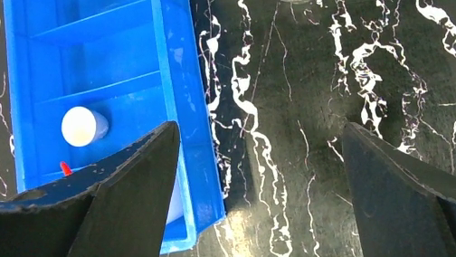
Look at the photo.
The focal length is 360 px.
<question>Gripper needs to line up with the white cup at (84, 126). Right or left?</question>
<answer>Left</answer>
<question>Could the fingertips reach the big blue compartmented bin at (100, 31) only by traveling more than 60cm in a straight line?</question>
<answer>No</answer>
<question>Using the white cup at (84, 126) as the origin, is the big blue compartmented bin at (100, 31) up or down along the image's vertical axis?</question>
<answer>Up</answer>
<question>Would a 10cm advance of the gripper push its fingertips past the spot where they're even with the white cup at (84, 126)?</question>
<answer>No</answer>
